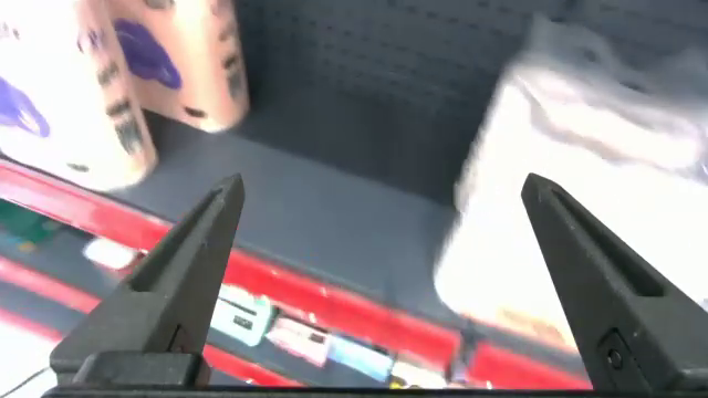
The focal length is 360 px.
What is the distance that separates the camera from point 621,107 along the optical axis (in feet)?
0.83

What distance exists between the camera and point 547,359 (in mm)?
305

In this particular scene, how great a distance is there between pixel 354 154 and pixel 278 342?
0.42 metres

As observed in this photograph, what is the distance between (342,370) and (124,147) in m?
0.53

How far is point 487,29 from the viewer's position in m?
0.41

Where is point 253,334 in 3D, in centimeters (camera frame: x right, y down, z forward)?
(-17.3, 24.7, 67.2)

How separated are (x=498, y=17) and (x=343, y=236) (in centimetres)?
29.6

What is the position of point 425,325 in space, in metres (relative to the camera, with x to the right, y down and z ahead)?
(0.068, 0.109, 0.318)

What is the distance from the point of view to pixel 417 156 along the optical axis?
45.3cm

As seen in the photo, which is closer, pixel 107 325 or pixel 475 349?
pixel 107 325

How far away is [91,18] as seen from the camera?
0.879ft

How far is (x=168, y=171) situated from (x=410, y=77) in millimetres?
318

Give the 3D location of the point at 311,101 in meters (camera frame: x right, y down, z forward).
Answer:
(-0.050, -0.136, 0.496)

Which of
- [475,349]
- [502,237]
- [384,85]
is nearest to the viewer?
[502,237]

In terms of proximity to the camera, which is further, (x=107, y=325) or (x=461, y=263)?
(x=461, y=263)

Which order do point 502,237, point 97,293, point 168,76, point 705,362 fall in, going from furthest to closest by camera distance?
point 97,293 > point 168,76 > point 502,237 > point 705,362

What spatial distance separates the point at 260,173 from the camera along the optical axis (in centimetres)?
40.4

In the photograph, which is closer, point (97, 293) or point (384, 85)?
point (384, 85)

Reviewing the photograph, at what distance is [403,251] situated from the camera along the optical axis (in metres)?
0.36

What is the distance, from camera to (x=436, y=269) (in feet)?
1.15

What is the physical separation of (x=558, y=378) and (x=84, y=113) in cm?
45.0

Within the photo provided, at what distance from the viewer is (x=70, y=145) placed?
32.4 centimetres

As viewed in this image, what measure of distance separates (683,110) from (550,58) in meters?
0.09
